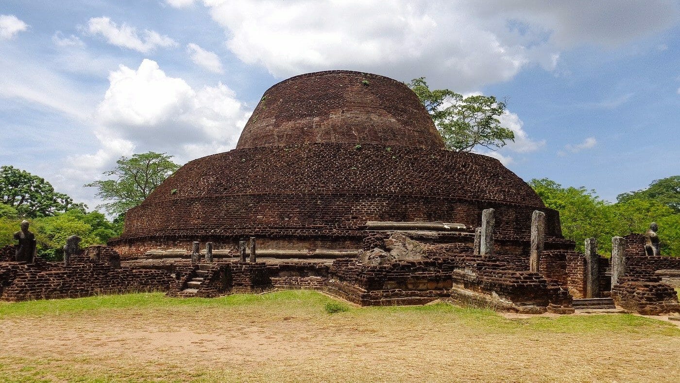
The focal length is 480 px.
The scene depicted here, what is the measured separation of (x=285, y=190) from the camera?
13867 mm

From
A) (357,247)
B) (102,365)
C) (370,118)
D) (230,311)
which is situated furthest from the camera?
(370,118)

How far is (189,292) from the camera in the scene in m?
10.2

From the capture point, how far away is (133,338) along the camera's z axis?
19.0ft

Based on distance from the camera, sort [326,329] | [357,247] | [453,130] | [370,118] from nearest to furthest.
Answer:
[326,329]
[357,247]
[370,118]
[453,130]

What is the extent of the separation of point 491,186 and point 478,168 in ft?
2.52

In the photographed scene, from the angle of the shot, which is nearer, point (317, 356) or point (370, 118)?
point (317, 356)

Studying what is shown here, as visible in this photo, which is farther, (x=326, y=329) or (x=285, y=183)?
(x=285, y=183)

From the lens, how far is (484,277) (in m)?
7.86

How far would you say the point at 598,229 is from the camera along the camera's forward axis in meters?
26.2

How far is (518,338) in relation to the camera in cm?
552

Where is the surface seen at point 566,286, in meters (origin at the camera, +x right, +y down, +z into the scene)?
(5.09, 2.14, 10.88)

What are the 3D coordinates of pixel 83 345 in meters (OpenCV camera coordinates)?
(-2.81, 1.69, 5.30)

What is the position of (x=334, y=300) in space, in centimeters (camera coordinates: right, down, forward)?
(-11, 210, 935)

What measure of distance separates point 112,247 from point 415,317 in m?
13.7

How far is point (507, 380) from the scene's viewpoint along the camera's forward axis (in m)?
3.82

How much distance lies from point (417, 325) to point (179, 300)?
17.7 ft

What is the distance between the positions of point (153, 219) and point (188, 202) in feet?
5.81

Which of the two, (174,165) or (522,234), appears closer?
(522,234)

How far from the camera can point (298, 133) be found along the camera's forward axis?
56.6ft

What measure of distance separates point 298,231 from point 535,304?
6990 mm

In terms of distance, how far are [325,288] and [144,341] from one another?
5.97 metres

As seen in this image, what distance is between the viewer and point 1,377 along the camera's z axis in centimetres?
385
